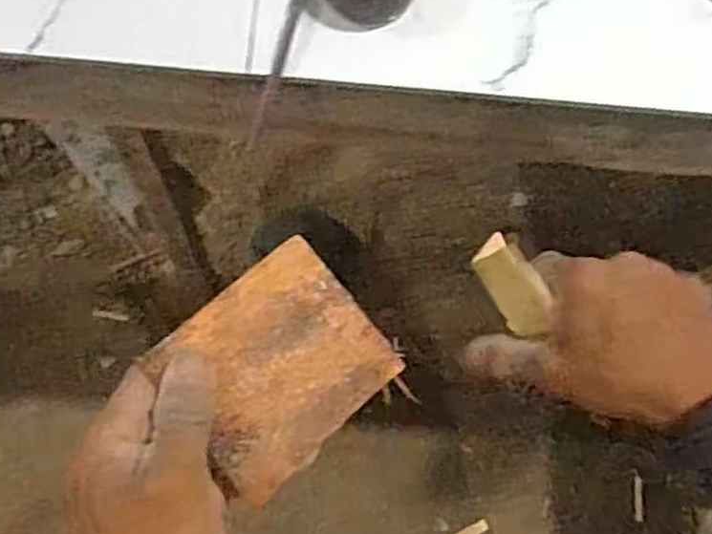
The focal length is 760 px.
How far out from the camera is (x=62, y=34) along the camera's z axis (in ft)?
1.656

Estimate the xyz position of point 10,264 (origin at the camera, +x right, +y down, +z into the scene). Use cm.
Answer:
(-62.8, -0.5, 133.6)

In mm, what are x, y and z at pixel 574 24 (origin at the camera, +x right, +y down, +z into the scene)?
(156, -175, 550)

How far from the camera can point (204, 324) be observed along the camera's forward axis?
0.351 meters

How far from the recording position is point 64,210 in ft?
4.463

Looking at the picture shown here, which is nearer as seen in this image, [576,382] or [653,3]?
[576,382]

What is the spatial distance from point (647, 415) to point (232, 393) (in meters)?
0.206

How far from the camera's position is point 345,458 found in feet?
4.302

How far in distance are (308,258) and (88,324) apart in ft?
3.711

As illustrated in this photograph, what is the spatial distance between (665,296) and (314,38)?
0.281 m

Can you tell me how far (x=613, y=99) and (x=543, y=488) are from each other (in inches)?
35.22

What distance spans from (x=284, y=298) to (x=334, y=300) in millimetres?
24

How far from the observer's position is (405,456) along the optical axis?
52.00 inches

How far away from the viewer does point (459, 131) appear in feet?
2.680

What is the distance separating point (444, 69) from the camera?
52.6 cm

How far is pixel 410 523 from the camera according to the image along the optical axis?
129.3cm

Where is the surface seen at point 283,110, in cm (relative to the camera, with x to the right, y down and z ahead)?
(-8.2, -17.3, 82.7)

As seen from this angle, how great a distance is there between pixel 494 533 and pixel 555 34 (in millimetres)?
953

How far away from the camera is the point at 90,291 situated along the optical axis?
1374 millimetres

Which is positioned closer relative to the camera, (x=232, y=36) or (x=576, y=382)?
(x=576, y=382)
